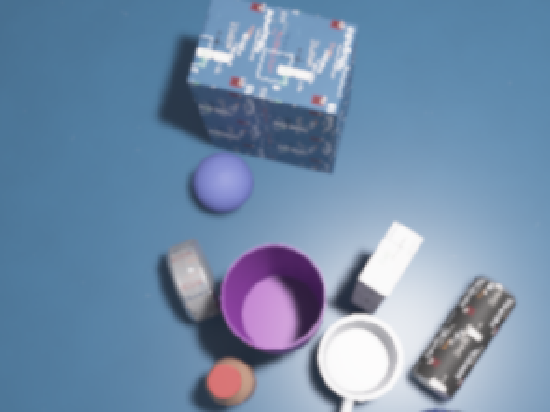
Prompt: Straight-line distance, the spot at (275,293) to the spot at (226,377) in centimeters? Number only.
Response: 15.4

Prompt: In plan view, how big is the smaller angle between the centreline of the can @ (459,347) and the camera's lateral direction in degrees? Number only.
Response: 53

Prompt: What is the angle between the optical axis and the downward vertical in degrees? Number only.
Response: 14

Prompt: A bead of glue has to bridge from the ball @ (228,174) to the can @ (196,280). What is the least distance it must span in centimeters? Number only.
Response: 3.9

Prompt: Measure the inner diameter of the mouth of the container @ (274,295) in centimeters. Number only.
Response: 9.4

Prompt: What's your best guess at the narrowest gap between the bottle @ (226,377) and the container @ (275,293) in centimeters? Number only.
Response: 2.0

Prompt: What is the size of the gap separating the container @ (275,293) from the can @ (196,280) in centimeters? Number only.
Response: 1.4

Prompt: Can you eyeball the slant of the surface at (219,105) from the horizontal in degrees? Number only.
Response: 90

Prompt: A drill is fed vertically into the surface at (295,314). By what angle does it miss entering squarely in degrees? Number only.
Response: 0

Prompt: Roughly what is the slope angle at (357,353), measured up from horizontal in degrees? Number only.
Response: 0

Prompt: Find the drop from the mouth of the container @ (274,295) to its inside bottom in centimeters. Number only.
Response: 16.4

